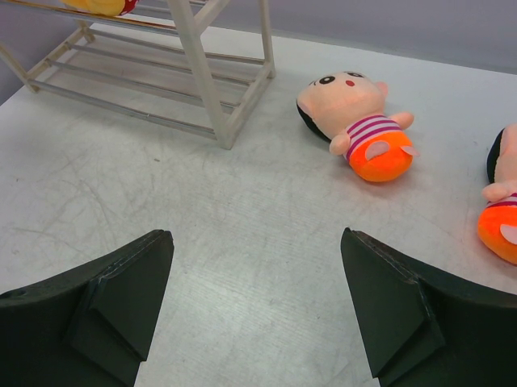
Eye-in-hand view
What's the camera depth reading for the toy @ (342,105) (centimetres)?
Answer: 40.1 centimeters
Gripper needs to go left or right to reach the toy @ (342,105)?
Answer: right
